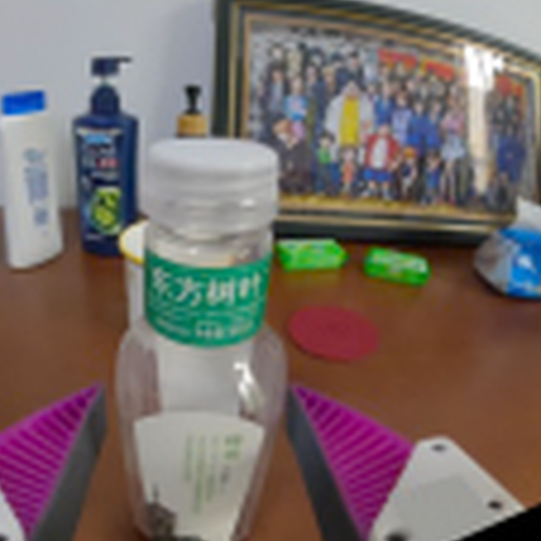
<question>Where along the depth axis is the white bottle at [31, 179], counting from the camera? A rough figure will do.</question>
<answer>39 cm.</answer>
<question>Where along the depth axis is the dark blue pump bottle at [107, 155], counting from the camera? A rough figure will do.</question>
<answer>42 cm.</answer>
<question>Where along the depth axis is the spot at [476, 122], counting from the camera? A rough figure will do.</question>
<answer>58 cm.</answer>
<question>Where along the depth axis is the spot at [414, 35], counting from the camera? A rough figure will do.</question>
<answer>52 cm.</answer>
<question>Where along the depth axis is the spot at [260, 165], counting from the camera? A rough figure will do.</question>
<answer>11 cm.</answer>
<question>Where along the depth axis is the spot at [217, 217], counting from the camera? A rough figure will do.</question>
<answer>11 cm.</answer>
